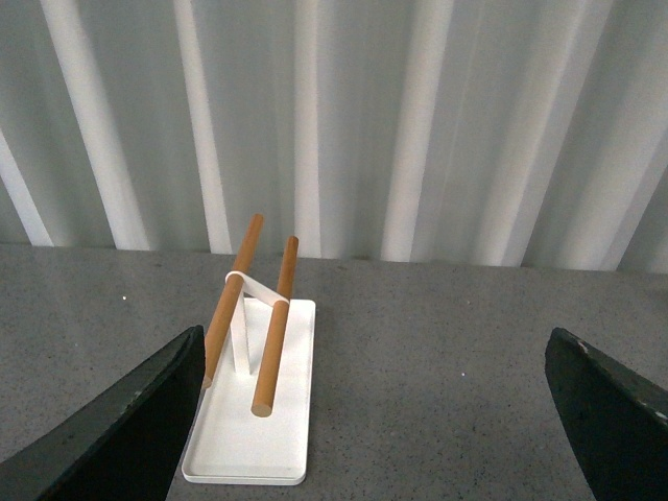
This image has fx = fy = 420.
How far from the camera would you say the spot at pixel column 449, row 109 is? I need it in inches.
22.1in
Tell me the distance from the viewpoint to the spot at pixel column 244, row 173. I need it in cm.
63.0cm
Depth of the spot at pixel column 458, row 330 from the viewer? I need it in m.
0.548m
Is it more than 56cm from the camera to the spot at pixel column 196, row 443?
Nope
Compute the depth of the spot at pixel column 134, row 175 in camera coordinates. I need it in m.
0.620m
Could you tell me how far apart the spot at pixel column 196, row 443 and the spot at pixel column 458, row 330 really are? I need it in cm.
34.2cm
